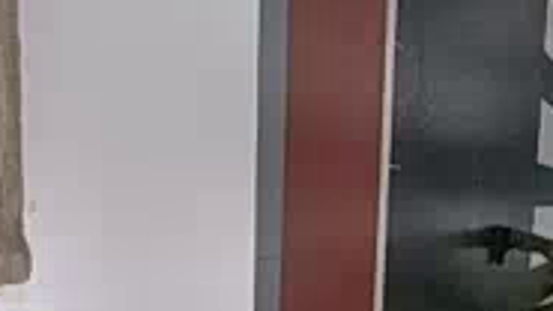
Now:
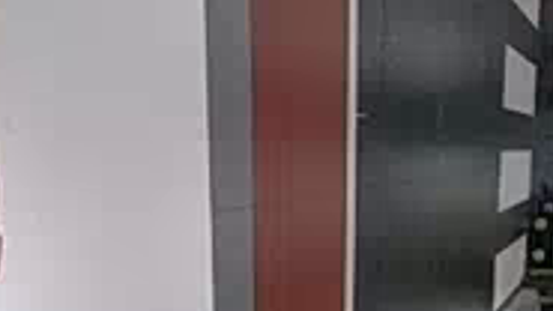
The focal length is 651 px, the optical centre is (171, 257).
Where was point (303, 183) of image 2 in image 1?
[333, 232]
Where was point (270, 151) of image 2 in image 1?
[301, 197]
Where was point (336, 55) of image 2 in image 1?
[371, 104]
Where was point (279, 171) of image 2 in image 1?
[309, 219]
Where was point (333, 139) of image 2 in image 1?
[365, 187]
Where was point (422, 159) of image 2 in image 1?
[455, 212]
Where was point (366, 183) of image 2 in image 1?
[396, 234]
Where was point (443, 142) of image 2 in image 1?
[476, 194]
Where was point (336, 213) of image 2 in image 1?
[365, 263]
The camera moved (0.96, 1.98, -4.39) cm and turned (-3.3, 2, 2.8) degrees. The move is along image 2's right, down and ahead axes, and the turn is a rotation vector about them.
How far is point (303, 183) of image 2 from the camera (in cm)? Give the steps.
Match in image 1: (333, 232)
Lens distortion: small
Corrected for the turn = (333, 232) rotated by (3.3, -2, -2.8) degrees = (307, 187)
Shift in x = 307 - 303 = 4 px, too small to triangulate
Depth by eye ≈ 245.9 cm
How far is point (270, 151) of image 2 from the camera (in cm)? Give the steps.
Match in image 1: (301, 197)
Lens distortion: small
Corrected for the turn = (301, 197) rotated by (3.3, -2, -2.8) degrees = (274, 154)
Shift in x = 274 - 270 = 4 px, too small to triangulate
Depth by eye ≈ 221.6 cm
